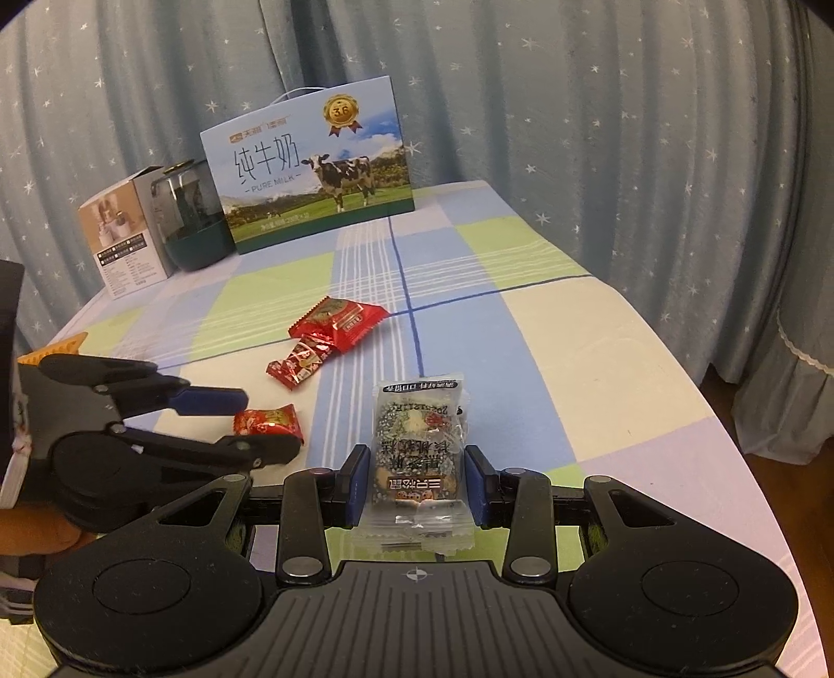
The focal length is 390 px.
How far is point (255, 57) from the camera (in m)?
0.463
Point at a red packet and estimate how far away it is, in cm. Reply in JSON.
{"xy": [340, 323], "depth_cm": 28.1}
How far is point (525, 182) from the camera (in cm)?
70.3
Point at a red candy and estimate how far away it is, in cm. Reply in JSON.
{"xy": [311, 351], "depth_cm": 28.0}
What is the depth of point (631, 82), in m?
0.589
